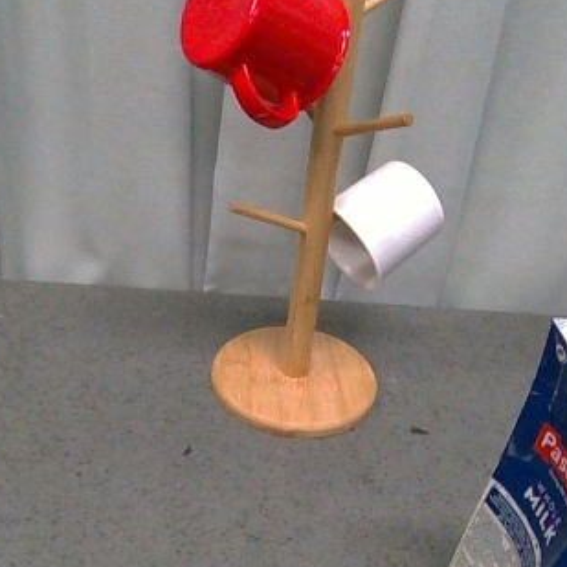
Let me know the depth of the red mug.
A) 37.7 centimetres
B) 59.0 centimetres
A
Of the two, the wooden mug tree and the cup near x=388, y=213, which is closest to the camera?
A) the wooden mug tree
B) the cup
B
the cup near x=388, y=213 how wide
A) 8.6 centimetres
B) 4.2 centimetres
C) 17.7 centimetres
A
